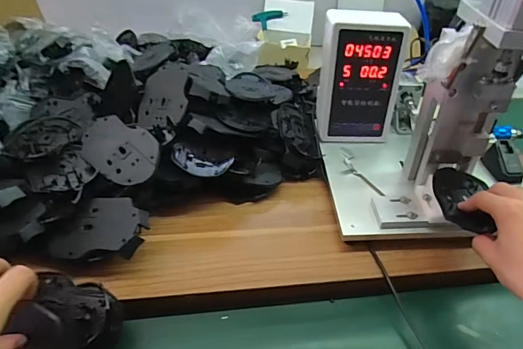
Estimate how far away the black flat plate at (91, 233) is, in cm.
43.9
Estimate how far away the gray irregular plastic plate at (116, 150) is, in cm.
49.7
